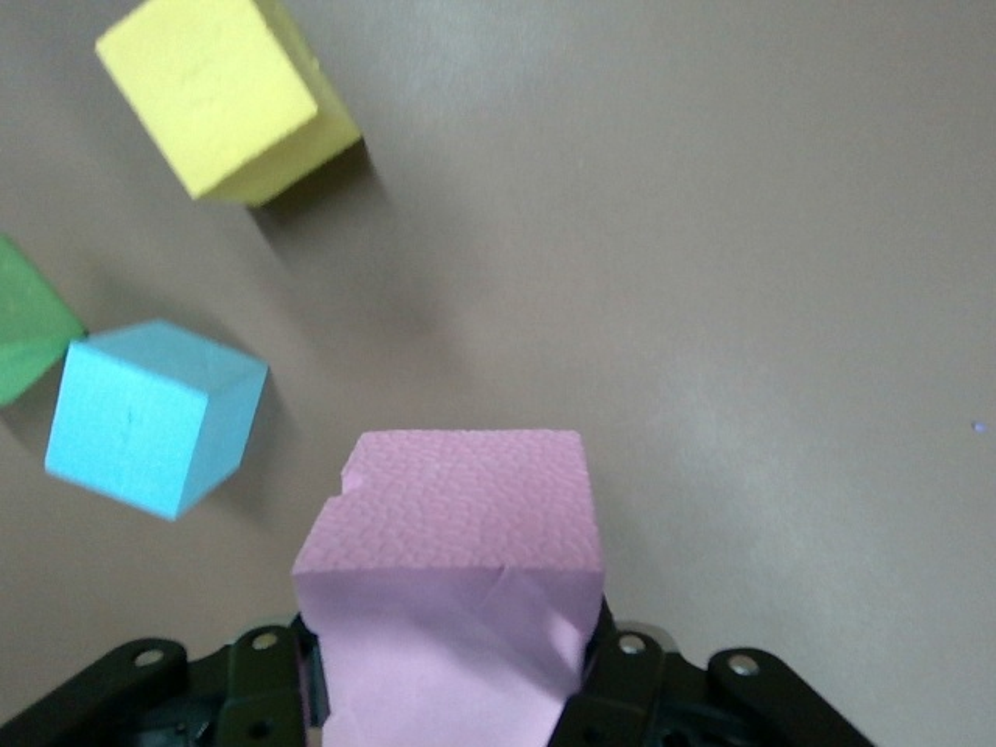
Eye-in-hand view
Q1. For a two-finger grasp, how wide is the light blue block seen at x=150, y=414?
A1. 8.4 centimeters

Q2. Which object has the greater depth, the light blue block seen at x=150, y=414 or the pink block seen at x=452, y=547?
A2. the light blue block

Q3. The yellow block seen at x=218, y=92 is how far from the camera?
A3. 21.6 centimeters

